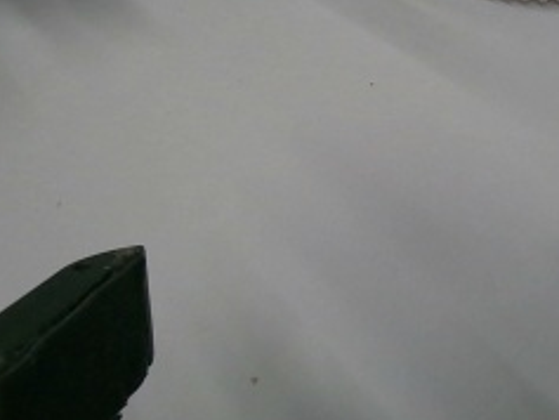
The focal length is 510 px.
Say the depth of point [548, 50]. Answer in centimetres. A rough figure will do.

About 18 centimetres

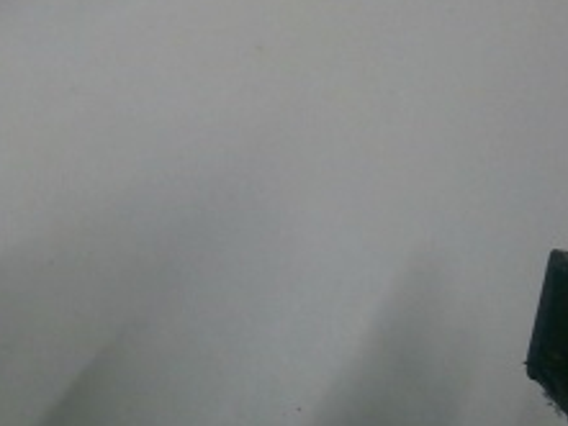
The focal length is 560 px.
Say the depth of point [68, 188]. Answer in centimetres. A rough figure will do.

About 14 centimetres

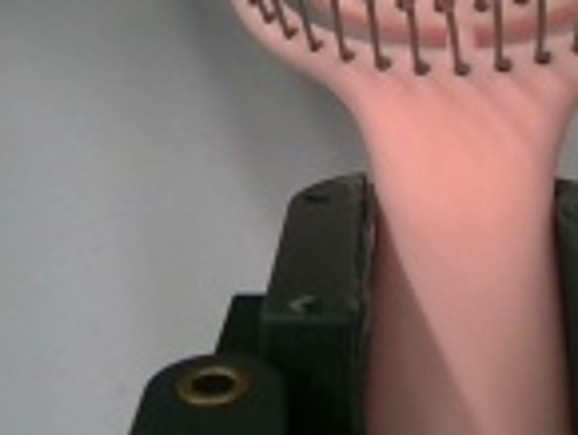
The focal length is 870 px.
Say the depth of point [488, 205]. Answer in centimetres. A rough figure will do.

About 9 centimetres

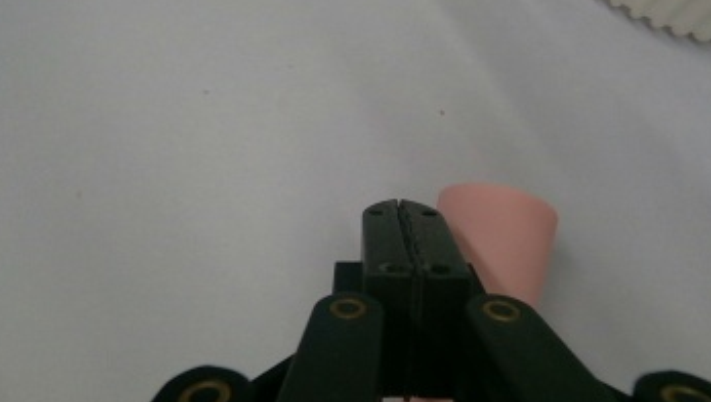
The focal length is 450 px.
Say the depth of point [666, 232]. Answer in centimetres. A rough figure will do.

About 13 centimetres

